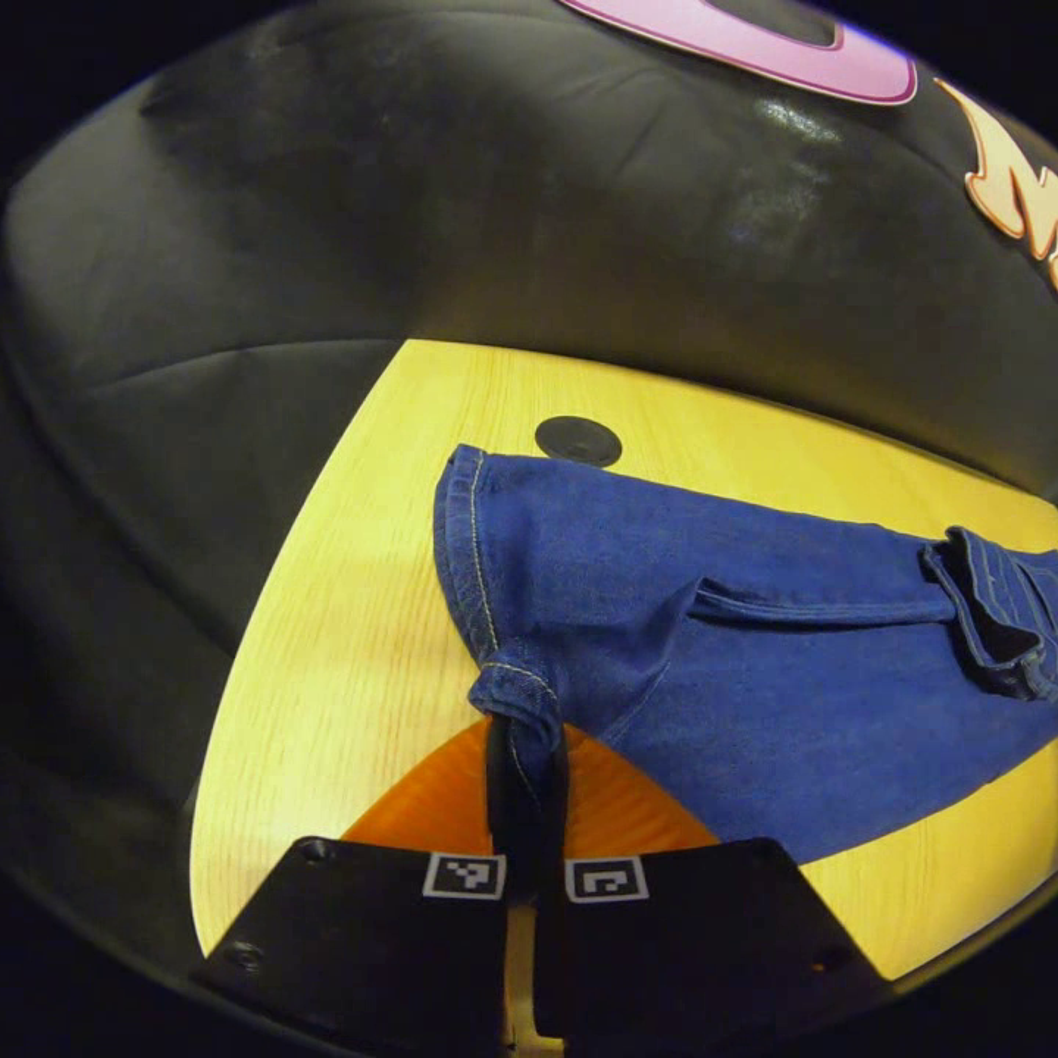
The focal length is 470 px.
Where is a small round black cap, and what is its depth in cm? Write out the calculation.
Location: (579, 440)
Edges: (535, 431), (622, 447)
Span in the image = sqrt((622 - 535)^2 + (447 - 431)^2) = 88 px
Physical span: about 5.6 cm
Depth = focal length * physical span / span in the image = 470 * 5.6 / 88 = 29.9 cm
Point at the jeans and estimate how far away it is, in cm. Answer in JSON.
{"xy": [776, 661], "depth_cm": 18.0}
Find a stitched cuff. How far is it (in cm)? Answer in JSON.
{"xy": [519, 691], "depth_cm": 13.7}
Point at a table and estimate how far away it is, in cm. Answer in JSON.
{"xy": [335, 691], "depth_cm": 15.2}
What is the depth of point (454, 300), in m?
0.307
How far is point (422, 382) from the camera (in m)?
0.309
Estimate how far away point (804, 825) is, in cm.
12.2
